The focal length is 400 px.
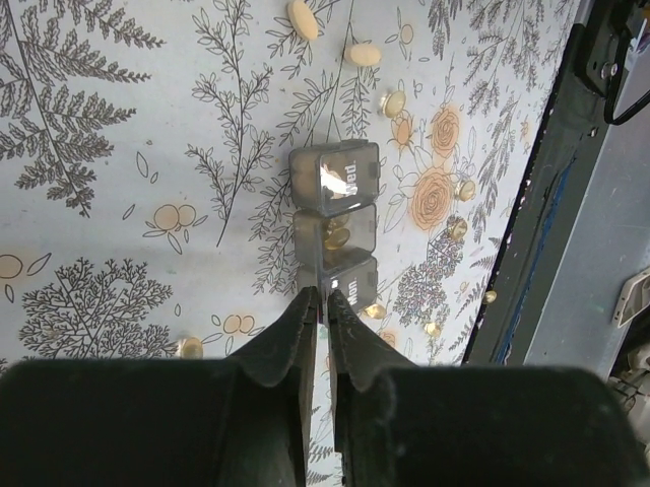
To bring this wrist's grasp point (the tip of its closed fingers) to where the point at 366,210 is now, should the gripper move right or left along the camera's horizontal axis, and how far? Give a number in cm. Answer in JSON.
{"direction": "right", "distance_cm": 2.1}

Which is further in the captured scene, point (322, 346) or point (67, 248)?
point (322, 346)

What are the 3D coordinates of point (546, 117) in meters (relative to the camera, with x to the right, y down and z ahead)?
(0.178, -0.105, 0.316)

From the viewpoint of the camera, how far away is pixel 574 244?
0.424 m

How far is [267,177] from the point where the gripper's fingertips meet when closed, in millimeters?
63

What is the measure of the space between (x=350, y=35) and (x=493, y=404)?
186 millimetres

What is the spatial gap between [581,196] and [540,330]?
0.151m

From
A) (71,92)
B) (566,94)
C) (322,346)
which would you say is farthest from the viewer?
(566,94)

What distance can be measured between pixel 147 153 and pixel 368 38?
117 millimetres

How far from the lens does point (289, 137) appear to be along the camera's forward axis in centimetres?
17.8

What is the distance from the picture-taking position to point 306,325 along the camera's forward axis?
0.343 feet

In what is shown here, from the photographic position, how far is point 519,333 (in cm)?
39.7

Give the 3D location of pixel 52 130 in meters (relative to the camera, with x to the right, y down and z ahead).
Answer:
(-0.087, -0.037, 0.125)

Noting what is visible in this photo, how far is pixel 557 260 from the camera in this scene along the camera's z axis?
1.325 feet

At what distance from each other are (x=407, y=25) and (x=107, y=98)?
14.8 centimetres

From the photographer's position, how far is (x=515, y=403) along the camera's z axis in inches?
1.27

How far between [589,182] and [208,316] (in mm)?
401

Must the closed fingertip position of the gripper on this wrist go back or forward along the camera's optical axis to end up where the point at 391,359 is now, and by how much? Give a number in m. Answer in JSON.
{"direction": "back", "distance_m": 0.068}

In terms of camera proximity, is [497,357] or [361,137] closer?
[361,137]

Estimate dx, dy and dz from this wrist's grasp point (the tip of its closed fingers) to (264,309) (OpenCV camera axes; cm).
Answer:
(-2.9, 1.2, 4.8)

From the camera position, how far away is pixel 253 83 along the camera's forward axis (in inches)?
6.32

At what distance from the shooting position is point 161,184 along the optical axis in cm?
15.0

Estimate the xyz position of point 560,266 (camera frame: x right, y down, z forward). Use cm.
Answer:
(24.7, 2.0, 41.5)

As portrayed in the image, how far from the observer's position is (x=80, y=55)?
0.124m

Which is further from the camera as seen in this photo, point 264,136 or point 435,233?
point 435,233

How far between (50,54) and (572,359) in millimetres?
643

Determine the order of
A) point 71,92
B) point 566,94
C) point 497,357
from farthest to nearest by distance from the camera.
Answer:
point 497,357
point 566,94
point 71,92
